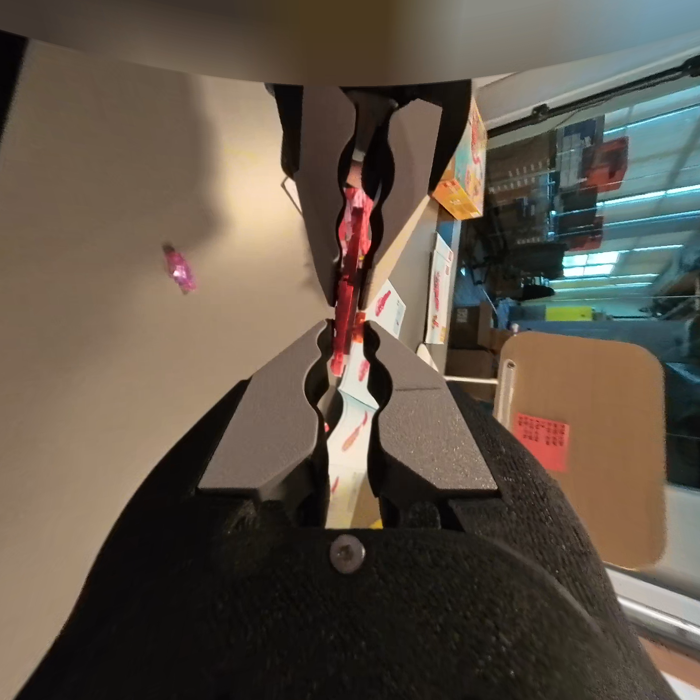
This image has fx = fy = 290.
the point at (659, 120) farther than the point at (101, 457) by (centimetres) ... 297.6
nearer item, the point at (470, 333) vs the point at (45, 90) ... point at (45, 90)
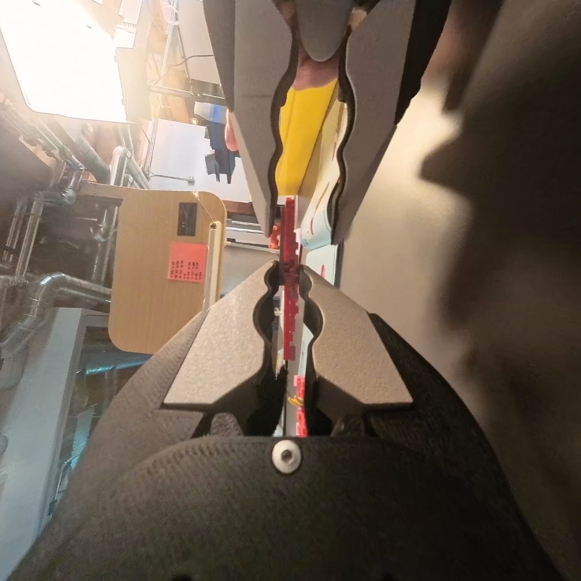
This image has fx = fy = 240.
the point at (78, 97) farther than the point at (213, 4) by (centimetres) ... 55.3
nearer item, the point at (7, 111) vs the point at (417, 295) ... point at (417, 295)
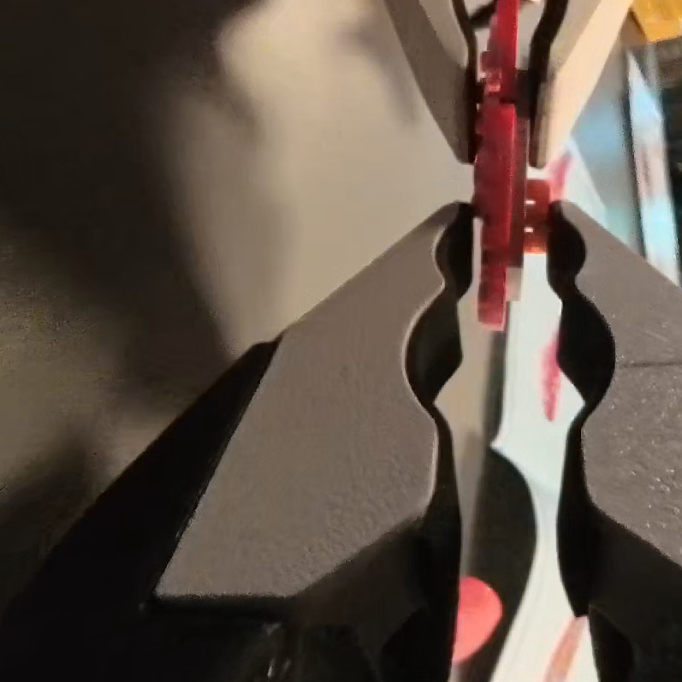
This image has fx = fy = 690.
nearer item, the point at (450, 74) vs the point at (279, 637) ... point at (279, 637)
